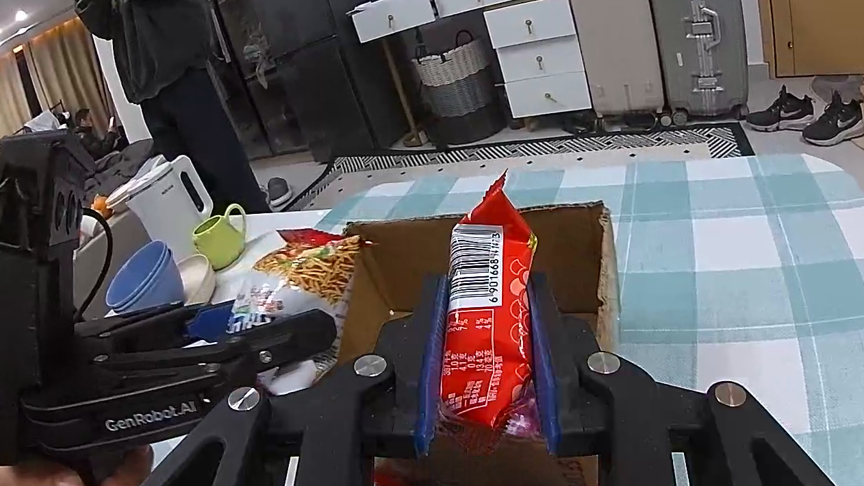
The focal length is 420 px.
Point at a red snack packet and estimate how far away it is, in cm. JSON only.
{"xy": [488, 352], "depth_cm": 9.2}
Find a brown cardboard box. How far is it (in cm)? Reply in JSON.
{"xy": [575, 250], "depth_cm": 30.8}
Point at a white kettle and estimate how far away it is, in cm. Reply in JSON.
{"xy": [168, 197], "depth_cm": 87.5}
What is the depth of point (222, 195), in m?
1.609
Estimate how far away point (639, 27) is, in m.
1.634
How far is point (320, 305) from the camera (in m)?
0.206
